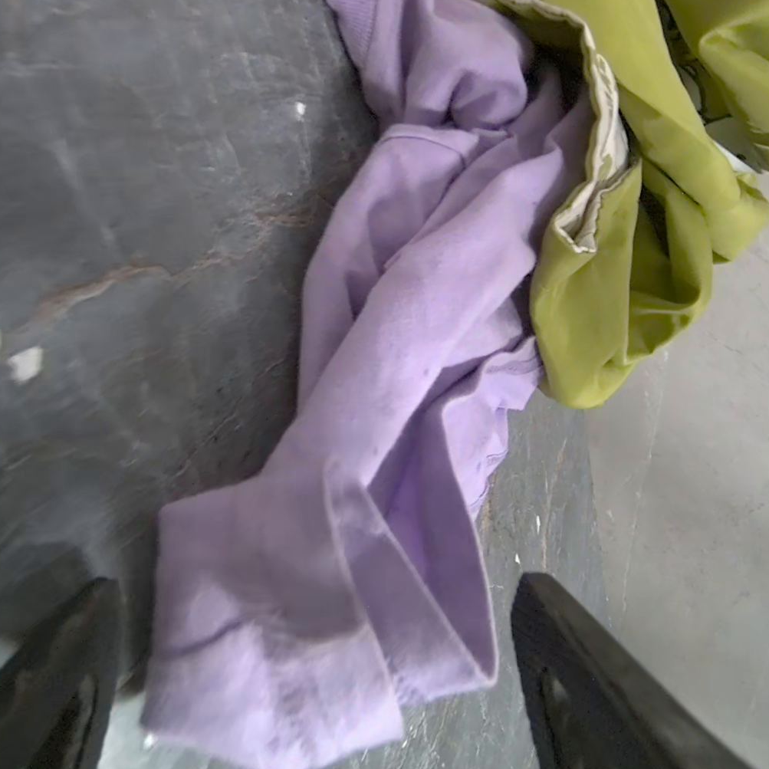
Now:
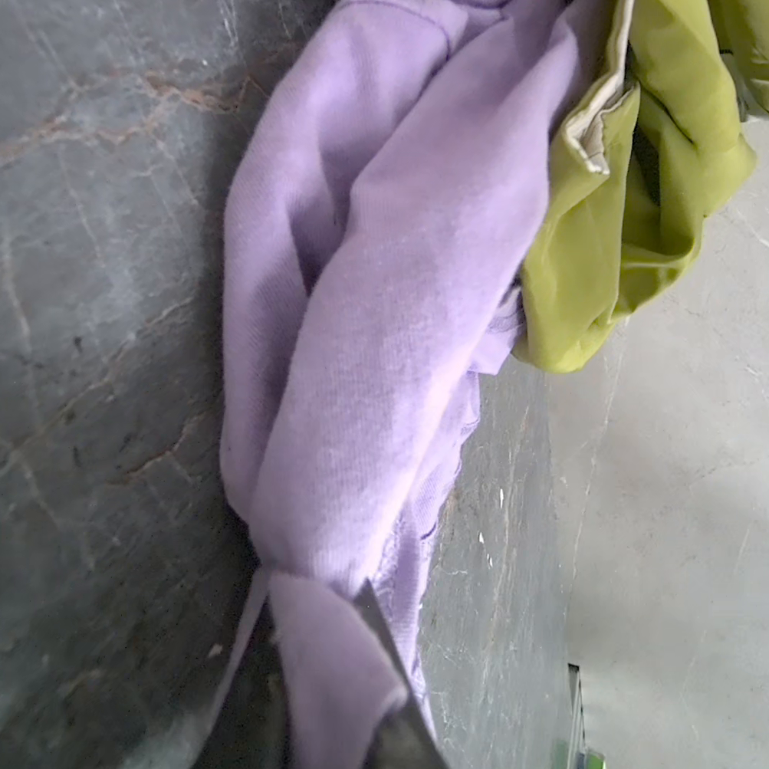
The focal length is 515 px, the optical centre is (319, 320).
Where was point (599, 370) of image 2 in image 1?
[639, 406]
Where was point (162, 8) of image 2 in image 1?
[264, 165]
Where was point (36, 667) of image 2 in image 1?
hidden
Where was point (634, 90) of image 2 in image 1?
[636, 165]
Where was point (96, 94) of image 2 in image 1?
[228, 231]
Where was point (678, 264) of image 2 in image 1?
[689, 311]
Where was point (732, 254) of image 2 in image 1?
[768, 291]
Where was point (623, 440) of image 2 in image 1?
[668, 474]
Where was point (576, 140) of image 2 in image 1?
[564, 230]
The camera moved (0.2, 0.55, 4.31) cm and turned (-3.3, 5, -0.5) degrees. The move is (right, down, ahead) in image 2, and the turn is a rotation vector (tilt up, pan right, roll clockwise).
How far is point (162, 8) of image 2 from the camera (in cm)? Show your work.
Match in image 1: (264, 165)
Lens distortion: small, but non-square pixels can throw off triangulation
Depth: about 9.6 cm
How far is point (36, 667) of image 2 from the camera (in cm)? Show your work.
Match in image 1: hidden, so can't triangulate
Depth: about 7.1 cm
